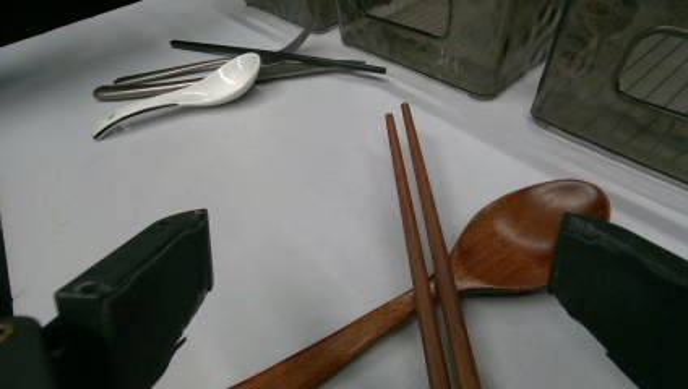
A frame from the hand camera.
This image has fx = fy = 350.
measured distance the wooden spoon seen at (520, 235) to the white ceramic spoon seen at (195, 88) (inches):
9.3
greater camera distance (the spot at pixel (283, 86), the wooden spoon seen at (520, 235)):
spot at pixel (283, 86)
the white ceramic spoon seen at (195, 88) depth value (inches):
10.2
